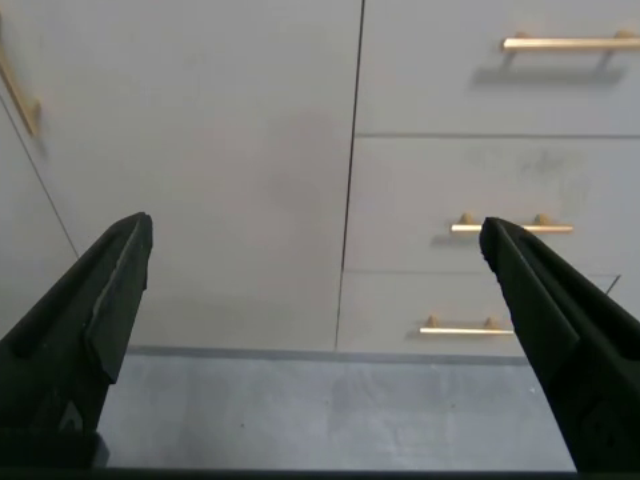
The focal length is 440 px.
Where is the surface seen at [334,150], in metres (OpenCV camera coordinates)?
(0.014, -0.095, 0.464)

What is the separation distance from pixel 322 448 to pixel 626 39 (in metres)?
0.657

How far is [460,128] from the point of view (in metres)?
0.450

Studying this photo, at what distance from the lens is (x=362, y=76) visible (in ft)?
1.348

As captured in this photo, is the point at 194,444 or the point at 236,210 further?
the point at 194,444

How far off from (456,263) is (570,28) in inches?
11.46

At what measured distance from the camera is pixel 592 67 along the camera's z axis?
415 mm

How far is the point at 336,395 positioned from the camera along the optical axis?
2.489ft

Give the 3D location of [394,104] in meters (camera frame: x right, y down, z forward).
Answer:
(0.072, -0.132, 0.431)

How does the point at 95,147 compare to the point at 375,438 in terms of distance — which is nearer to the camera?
the point at 95,147

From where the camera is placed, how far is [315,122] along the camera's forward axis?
442 millimetres

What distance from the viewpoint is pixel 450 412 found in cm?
74.8

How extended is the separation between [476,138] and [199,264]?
1.228ft

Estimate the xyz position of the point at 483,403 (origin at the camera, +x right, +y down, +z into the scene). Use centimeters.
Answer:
(27.6, 27.7, 75.8)

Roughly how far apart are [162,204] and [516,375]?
66.2 centimetres

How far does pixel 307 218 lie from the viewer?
0.528 meters

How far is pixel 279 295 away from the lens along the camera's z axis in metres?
0.625

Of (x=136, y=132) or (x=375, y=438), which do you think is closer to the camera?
(x=136, y=132)

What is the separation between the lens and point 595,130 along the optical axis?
0.459 metres

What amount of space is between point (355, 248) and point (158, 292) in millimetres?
298

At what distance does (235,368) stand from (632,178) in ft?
2.134
